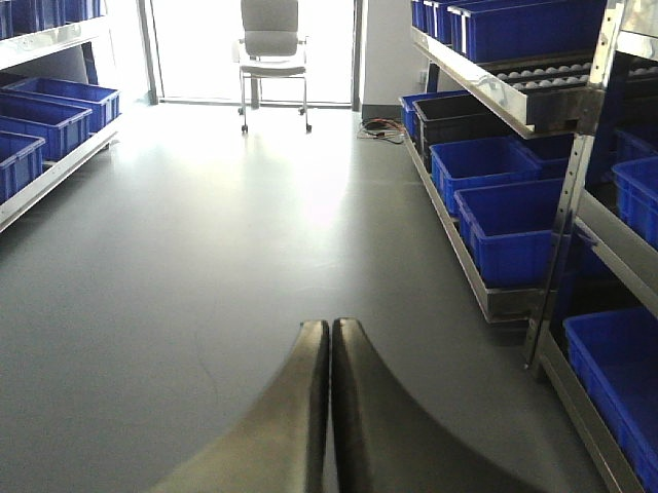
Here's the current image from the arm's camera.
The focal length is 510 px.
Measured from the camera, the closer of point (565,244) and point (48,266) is point (565,244).
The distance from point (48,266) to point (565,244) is 1.82 m.
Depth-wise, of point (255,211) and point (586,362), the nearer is point (586,362).
